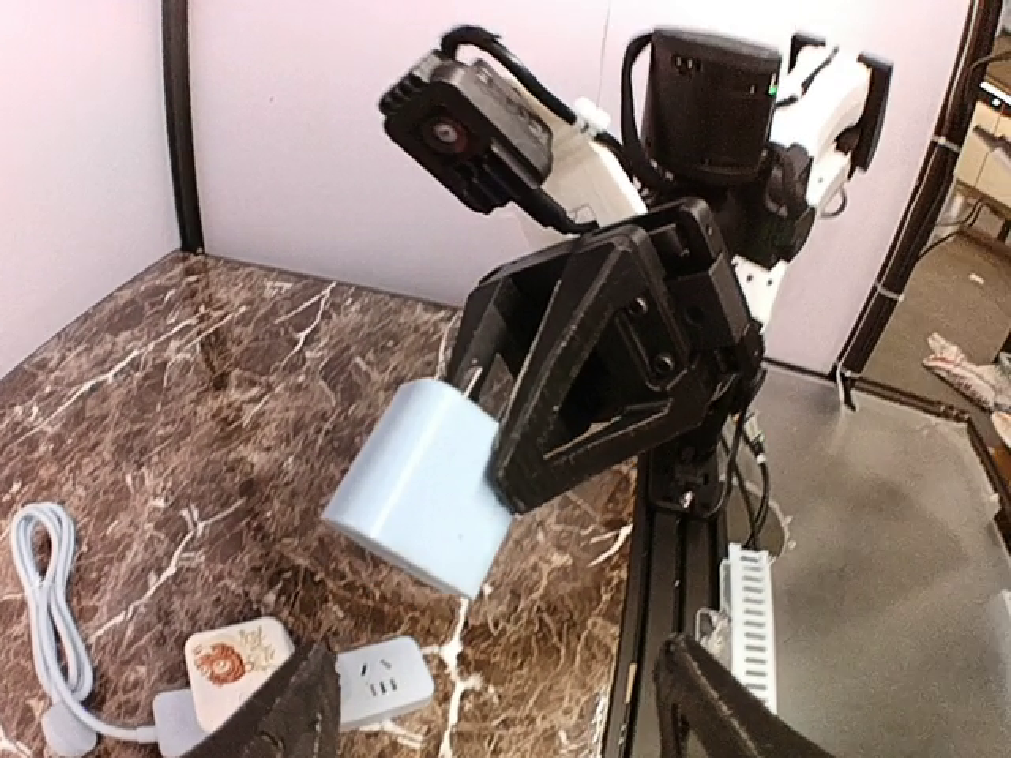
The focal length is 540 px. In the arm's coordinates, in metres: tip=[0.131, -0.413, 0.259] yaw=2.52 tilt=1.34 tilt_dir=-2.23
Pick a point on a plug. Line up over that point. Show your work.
Plug: pixel (387, 682)
Going straight down, the gripper lands: below the picture
Error right in the picture ≈ -0.038 m
Error up in the picture ≈ 0.077 m
Picture right, in the arm's axes = (cos(yaw), sin(yaw)) = (cos(2.52), sin(2.52)) = (-0.813, 0.582)
Picture up, in the arm's axes = (-sin(yaw), cos(yaw)) = (-0.582, -0.813)
Move = error right × picture right + error up × picture up = -0.038 × (-0.813, 0.582) + 0.077 × (-0.582, -0.813) = (-0.014, -0.085) m
Goal = tip + move = (0.131, -0.413) + (-0.014, -0.085) = (0.117, -0.498) m
Distance to move = √((-0.014)² + (-0.085)²) = 0.086 m
Lined up before the move (within 0.02 m)? 0.086 ≥ 0.02, so no
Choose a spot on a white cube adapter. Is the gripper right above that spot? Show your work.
White cube adapter: pixel (416, 501)
Going straight down, the gripper lands: below the picture
Error right in the picture ≈ -0.020 m
Error up in the picture ≈ 0.038 m
Picture right, in the arm's axes = (cos(yaw), sin(yaw)) = (cos(2.52), sin(2.52)) = (-0.813, 0.582)
Picture up, in the arm's axes = (-sin(yaw), cos(yaw)) = (-0.582, -0.813)
Move = error right × picture right + error up × picture up = -0.020 × (-0.813, 0.582) + 0.038 × (-0.582, -0.813) = (-0.006, -0.043) m
Goal = tip + move = (0.131, -0.413) + (-0.006, -0.043) = (0.125, -0.456) m
Distance to move = √((-0.006)² + (-0.043)²) = 0.043 m
Lined up (within 0.02 m)? 0.043 ≥ 0.02, so no
